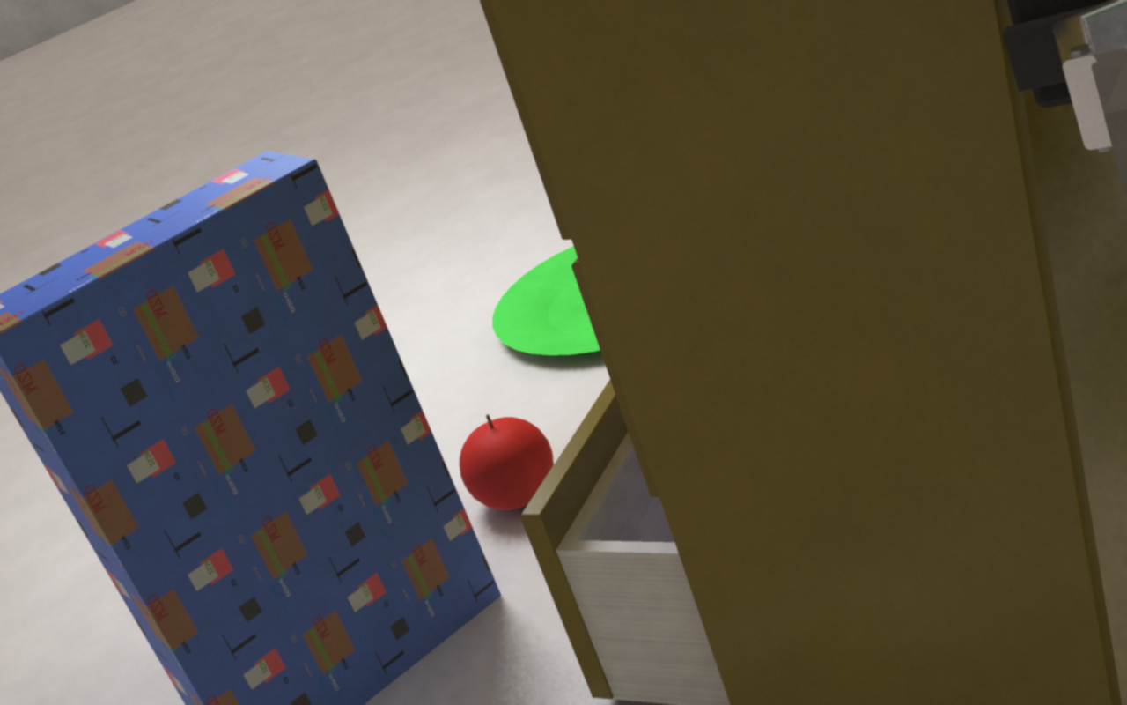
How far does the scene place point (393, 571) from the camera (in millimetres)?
798

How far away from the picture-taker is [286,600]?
75.7 cm

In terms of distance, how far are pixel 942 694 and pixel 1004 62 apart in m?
0.301

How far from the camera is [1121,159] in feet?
0.988

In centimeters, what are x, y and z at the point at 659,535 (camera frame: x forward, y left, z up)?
(76.9, -5.4, -10.3)

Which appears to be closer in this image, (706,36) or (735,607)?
(706,36)

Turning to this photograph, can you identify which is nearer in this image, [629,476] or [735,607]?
[735,607]

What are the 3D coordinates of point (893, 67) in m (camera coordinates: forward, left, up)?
(0.463, -0.112, 0.096)

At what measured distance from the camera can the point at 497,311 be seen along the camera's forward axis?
1.180 metres

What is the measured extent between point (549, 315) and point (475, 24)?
1.116 meters

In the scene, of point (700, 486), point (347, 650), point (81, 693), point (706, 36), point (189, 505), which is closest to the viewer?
point (706, 36)

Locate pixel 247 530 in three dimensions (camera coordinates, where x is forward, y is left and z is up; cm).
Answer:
(73.4, 16.9, -9.5)

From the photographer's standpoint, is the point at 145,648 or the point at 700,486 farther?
the point at 145,648

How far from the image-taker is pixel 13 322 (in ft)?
2.096

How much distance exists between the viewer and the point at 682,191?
52.3cm

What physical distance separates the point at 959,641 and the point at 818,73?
26.5 centimetres

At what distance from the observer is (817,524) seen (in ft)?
1.931

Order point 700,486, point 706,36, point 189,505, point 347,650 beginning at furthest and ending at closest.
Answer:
1. point 347,650
2. point 189,505
3. point 700,486
4. point 706,36

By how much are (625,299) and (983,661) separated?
0.733 feet

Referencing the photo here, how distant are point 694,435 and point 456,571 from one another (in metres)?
0.284

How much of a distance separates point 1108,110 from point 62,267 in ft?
1.770

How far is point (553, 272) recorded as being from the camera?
122.2cm

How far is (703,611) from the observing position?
25.44 inches
